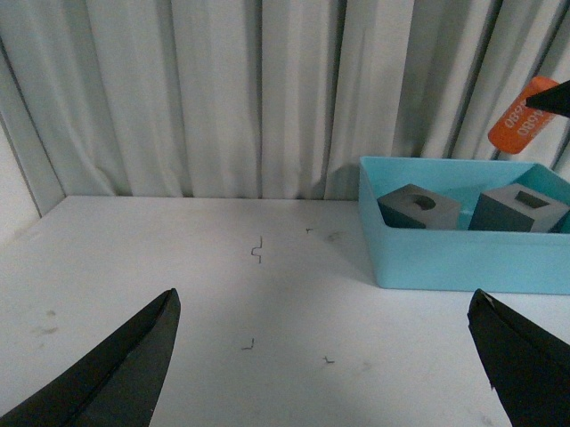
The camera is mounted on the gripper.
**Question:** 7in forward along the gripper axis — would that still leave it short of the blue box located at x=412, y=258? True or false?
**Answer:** true

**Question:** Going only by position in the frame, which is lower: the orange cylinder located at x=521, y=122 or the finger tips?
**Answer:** The finger tips are lower in the frame.

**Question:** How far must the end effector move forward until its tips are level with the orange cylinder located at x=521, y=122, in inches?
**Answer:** Around 11.3in forward.

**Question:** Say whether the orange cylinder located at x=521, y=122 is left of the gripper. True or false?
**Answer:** false

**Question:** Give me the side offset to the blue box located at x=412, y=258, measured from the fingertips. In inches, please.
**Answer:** Approximately 6.0in to the right.

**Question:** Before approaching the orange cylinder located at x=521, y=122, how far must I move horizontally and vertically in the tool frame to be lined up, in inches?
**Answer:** It's 9.3in to the right and 1.0in down in the gripper's frame.

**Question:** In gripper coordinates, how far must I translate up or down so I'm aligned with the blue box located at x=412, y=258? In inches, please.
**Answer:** The up/down offset of the blue box located at x=412, y=258 from the tool axis, in gripper coordinates, is 7.7in down.

